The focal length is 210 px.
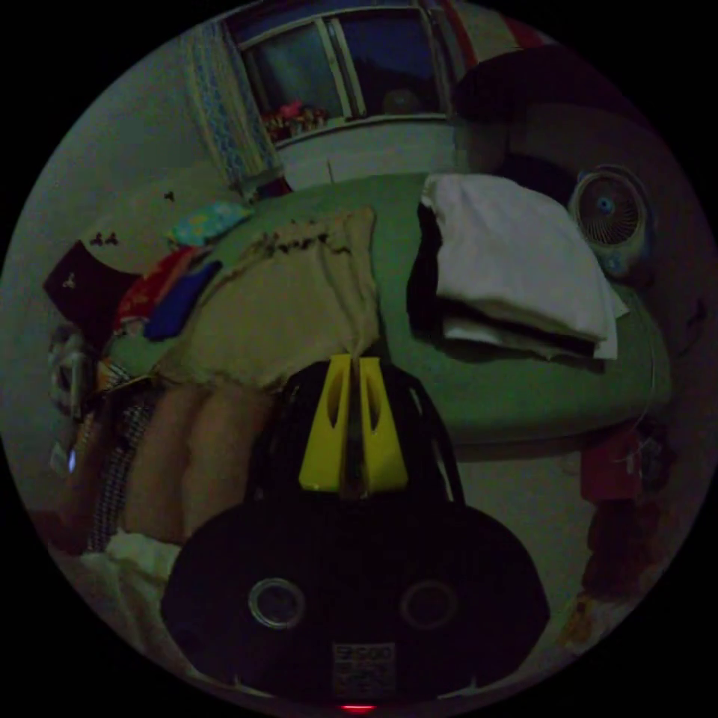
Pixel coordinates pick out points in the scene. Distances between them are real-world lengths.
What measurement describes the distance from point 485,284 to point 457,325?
0.079 meters

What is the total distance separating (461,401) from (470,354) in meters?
0.080

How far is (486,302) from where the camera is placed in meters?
0.221

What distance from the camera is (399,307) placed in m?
0.398

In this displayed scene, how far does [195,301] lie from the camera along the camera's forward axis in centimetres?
62.4

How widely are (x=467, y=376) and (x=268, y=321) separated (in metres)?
0.453

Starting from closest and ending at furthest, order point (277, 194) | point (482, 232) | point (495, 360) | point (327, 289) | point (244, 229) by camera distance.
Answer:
point (482, 232)
point (495, 360)
point (327, 289)
point (244, 229)
point (277, 194)

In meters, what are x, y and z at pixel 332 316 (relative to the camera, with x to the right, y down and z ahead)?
(-0.061, -0.105, 0.439)

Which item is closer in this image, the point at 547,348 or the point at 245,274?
the point at 547,348

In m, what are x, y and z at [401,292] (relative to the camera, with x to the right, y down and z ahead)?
(0.083, -0.153, 0.414)

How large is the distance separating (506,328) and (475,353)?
3.01 inches

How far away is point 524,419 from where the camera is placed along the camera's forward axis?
0.297 m

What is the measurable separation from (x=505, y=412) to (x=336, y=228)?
726 mm

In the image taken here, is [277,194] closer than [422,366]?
No

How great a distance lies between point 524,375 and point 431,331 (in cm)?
18.4

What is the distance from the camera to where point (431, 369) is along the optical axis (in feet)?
1.123

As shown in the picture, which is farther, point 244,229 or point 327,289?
point 244,229

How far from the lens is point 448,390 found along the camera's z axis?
0.333 m

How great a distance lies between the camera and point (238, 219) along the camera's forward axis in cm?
119.8

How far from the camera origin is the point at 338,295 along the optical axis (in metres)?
0.460

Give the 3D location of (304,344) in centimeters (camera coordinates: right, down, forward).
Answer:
(-11.9, -4.6, 42.9)

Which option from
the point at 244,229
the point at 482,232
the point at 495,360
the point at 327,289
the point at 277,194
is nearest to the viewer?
the point at 482,232

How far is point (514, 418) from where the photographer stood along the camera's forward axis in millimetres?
301
